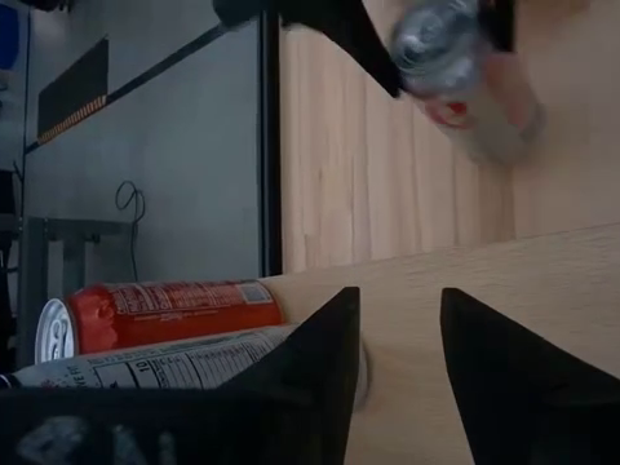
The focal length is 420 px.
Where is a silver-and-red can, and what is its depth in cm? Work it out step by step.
Position in the image: (464, 78)
Endpoints: (425, 112), (507, 53)
Apparent size = √((507 − 425)² + (112 − 53)²) = 101 px
Real size ≈ 5.5 cm
Depth = focal length × real size / apparent size = 420 × 5.5 / 101 = 22.9 cm
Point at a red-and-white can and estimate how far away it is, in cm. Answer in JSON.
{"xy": [114, 317], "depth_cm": 19.4}
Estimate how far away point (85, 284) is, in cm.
259.0
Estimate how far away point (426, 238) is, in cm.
37.6
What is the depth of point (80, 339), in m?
0.185
